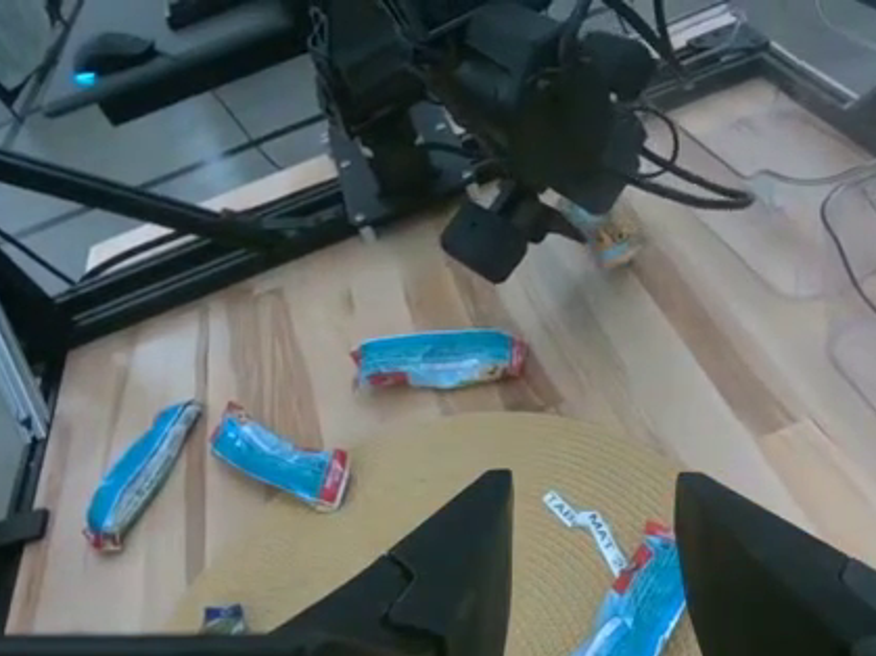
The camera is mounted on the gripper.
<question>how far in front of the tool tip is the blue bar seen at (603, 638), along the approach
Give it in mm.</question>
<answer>171</answer>
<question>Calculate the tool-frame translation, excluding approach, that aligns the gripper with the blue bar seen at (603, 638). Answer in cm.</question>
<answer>right 2.4; down 18.0</answer>
